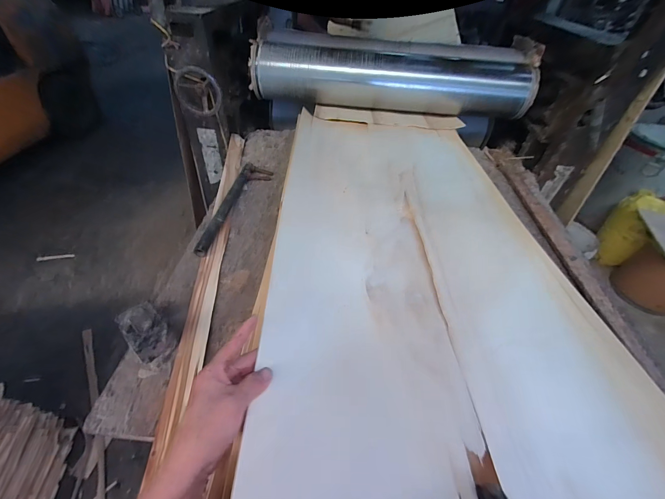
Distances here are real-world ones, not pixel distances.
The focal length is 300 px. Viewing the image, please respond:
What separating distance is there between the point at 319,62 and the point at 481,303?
1.048 m

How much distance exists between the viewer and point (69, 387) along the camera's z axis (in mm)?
1257

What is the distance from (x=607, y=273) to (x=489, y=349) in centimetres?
182.1

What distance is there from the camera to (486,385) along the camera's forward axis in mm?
476

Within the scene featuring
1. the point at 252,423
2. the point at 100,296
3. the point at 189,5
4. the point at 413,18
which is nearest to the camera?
the point at 252,423

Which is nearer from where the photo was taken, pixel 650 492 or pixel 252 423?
pixel 252 423

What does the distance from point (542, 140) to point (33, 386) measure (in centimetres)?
229.8

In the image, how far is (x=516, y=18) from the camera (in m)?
1.424

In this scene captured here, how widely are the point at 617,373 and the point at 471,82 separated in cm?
106.4

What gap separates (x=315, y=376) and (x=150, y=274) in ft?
5.333

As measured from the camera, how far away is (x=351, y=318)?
486 millimetres

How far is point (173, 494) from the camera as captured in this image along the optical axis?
0.248 meters

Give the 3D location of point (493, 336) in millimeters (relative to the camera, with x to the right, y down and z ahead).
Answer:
(290, 157, 541)

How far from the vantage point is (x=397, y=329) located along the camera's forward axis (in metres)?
0.499

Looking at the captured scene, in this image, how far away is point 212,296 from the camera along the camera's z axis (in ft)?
2.369

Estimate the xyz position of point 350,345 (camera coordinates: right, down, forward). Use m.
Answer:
(0.026, 0.142, 0.445)

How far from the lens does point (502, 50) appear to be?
120.2cm

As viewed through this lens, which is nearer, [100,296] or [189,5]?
[189,5]

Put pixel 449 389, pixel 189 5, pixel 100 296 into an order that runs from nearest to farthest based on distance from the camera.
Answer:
pixel 449 389, pixel 189 5, pixel 100 296

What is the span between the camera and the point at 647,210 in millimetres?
1517

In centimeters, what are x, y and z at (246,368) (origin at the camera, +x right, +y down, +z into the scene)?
(-9.7, 13.5, 34.1)

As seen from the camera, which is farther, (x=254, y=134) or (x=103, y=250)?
(x=103, y=250)

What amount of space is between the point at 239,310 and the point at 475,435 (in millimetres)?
521
